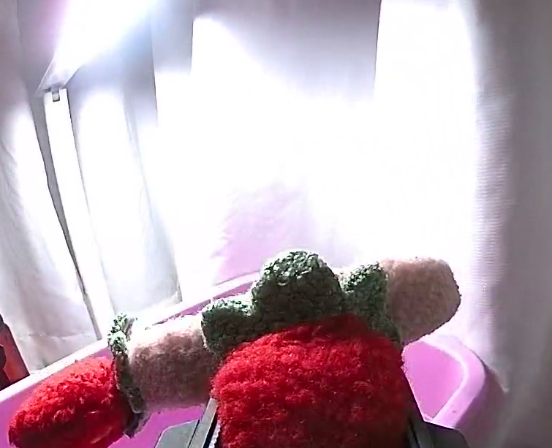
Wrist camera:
Q1. Point x=224, y=234 is how far from point x=33, y=329 in centimetres?
A1. approximately 39.0 centimetres

Q2. Point x=488, y=29 is how far from point x=208, y=152 in centimetres?
A2. approximately 24.7 centimetres

Q3. Point x=295, y=316 is how far from point x=411, y=174 in centimetres?
A3. approximately 20.2 centimetres

Q4. Assess if point x=488, y=29 is at a larger distance from the camera than point x=224, y=234. Yes or no?
A4. no

Q5. What's the z-distance of point x=57, y=10 from the camera in centimetres?
A5. approximately 44.7 centimetres

Q6. Which is closest to the camera between point x=208, y=152 and point x=33, y=329?
A6. point x=208, y=152

Q7. What is the distance between the camera and point x=411, y=174 in centimetres?
A7. approximately 28.5 centimetres

Q8. Range to point x=295, y=316 in centimetres?
A8. approximately 11.0 centimetres

